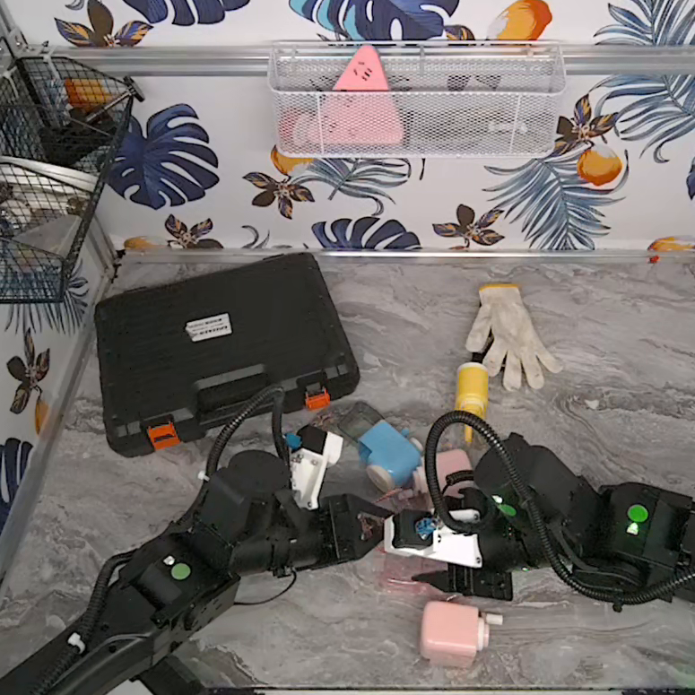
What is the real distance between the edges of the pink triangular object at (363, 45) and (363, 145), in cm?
13.2
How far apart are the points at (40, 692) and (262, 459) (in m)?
0.239
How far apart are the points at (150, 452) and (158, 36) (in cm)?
58.8
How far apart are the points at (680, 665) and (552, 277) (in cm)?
64.8
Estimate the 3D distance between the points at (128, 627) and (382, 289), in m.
0.764
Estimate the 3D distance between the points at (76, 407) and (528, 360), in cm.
71.7
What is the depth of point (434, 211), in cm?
121.5
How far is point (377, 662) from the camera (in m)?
0.810
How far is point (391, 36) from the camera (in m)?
0.948
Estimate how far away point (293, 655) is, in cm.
81.9
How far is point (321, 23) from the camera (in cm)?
93.4
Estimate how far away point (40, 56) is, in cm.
93.5
